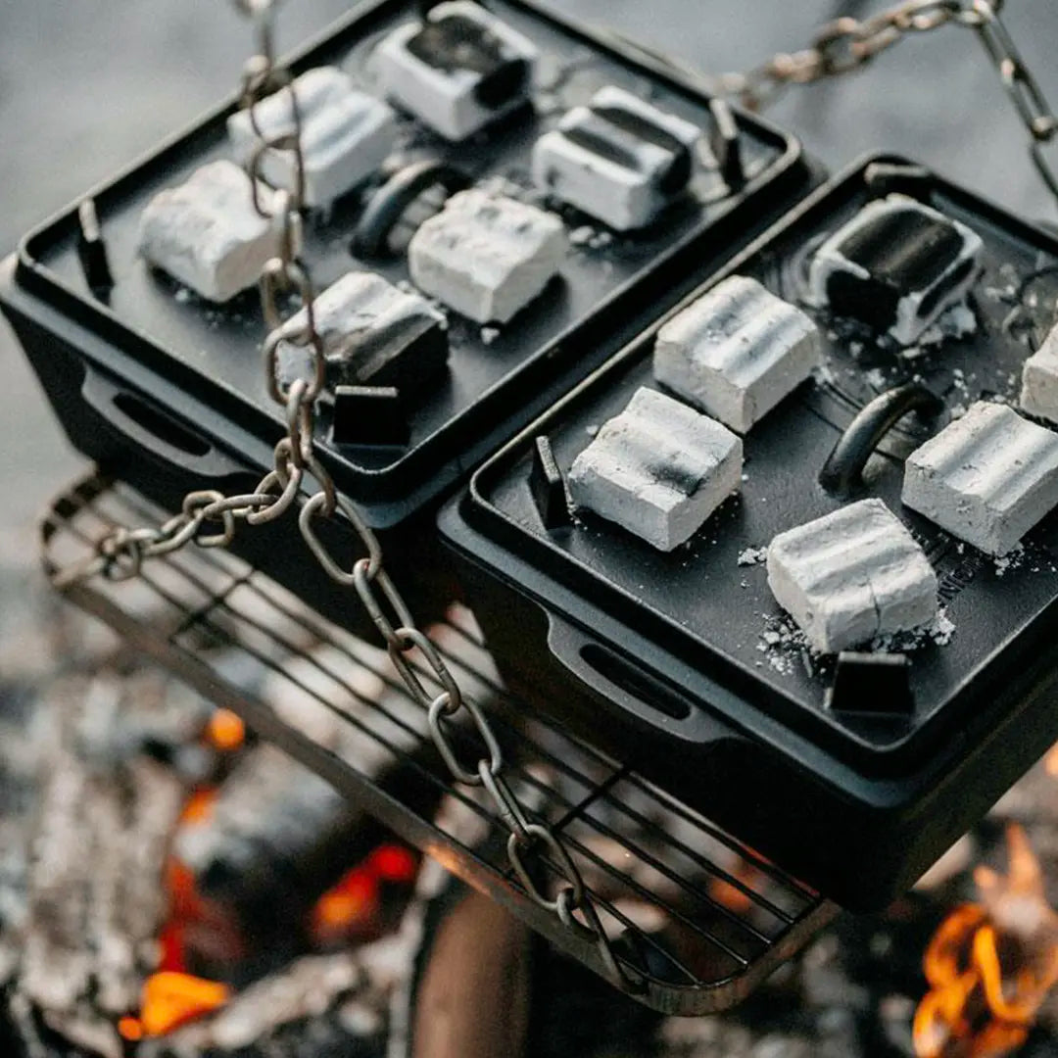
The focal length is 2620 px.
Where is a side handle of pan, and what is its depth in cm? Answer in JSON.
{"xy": [630, 686], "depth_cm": 73.1}
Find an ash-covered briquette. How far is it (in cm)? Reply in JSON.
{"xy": [658, 470], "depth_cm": 72.4}
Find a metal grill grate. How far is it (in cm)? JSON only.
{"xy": [386, 738], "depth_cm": 86.5}
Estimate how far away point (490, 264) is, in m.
0.776
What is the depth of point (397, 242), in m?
0.813
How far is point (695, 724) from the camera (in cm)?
70.7
